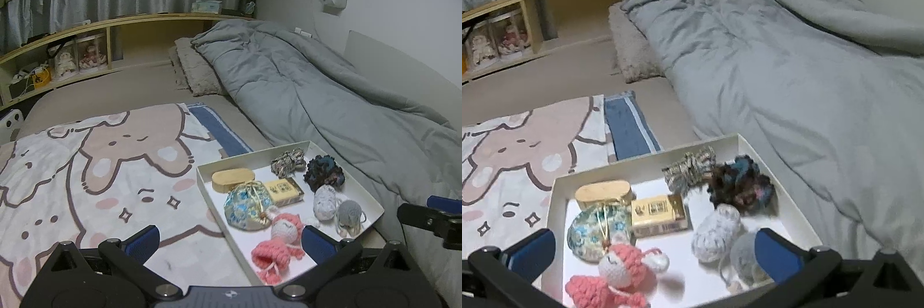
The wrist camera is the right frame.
In reality, the patterned scrunchie located at (688, 171) is 55 mm wide.
Of the dark scrunchie located at (740, 184) and the pink crochet doll located at (616, 275), the more distant from the viewpoint is the dark scrunchie.
The true length of the patterned scrunchie located at (688, 171), not its pixel size, is 87 mm.
The camera is separated from the patterned scrunchie located at (688, 171) by 473 mm.
